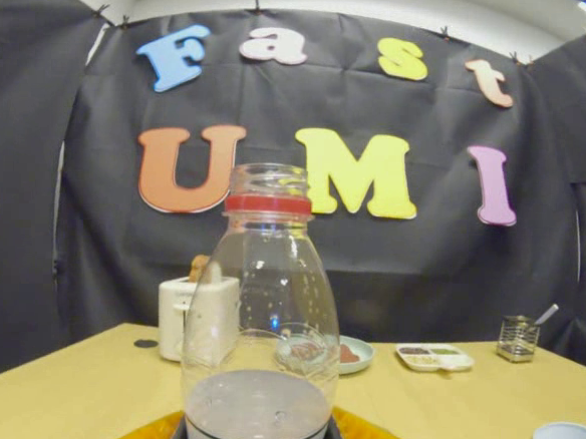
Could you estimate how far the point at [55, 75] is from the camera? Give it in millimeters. approx. 801 millimeters
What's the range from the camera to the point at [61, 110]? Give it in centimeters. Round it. approx. 83 centimeters
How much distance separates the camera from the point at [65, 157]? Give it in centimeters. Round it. approx. 85 centimeters
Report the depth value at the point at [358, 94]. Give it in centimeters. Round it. approx. 102 centimeters
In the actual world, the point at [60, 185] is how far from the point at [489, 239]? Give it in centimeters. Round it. approx. 134 centimeters
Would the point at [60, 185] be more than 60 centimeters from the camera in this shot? yes
